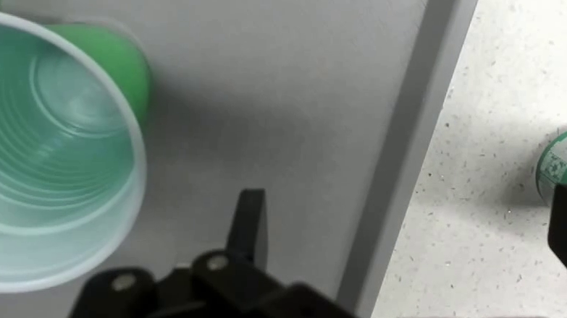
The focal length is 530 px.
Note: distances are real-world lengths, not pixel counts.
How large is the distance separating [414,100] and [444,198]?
7.2 centimetres

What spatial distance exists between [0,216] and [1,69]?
0.071 metres

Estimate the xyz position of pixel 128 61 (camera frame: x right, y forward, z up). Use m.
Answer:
(-0.071, 0.246, 0.045)

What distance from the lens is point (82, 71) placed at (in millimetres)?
276

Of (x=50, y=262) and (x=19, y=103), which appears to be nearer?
(x=50, y=262)

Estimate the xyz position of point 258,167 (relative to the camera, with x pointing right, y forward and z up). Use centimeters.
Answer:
(-1.4, 30.2, -0.5)

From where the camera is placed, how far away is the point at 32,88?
0.271 metres

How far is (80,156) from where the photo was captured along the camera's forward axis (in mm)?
265

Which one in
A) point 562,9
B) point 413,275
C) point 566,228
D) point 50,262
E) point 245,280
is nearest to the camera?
point 245,280

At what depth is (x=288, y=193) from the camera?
1.014ft

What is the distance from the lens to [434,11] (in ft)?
0.890

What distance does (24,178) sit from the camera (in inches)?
9.04

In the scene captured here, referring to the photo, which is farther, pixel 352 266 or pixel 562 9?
pixel 352 266

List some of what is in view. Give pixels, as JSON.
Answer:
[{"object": "cup", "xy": [88, 53]}]

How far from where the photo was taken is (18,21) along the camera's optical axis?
0.503 ft

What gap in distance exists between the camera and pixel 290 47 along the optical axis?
0.278m

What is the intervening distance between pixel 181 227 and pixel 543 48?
0.231 m

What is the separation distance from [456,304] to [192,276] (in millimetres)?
284
